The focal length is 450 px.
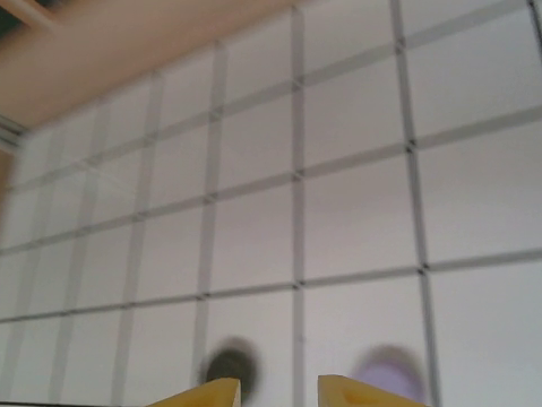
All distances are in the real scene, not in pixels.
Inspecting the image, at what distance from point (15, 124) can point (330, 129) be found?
60.7 centimetres

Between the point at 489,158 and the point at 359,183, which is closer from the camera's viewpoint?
the point at 489,158

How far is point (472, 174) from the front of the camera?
1.048 ft

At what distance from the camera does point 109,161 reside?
57.1 centimetres

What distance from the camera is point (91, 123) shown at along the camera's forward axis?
0.627 m

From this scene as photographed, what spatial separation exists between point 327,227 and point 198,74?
10.75 inches

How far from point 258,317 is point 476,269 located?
0.173m

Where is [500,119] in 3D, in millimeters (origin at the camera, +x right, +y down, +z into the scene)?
(165, -60, 324)

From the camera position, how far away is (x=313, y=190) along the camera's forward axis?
387 millimetres

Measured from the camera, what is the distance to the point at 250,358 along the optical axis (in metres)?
0.357

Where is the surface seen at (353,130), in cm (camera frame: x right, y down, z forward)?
(7.1, -6.2, 38.9)

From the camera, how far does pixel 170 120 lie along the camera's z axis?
53.2 centimetres

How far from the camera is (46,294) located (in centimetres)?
54.0

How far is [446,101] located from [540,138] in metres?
0.075

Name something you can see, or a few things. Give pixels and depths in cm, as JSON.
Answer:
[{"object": "black case", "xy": [232, 364], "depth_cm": 34.8}]

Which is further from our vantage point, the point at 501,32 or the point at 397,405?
the point at 501,32

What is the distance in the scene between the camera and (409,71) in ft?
1.249

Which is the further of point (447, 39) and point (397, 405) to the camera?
point (447, 39)
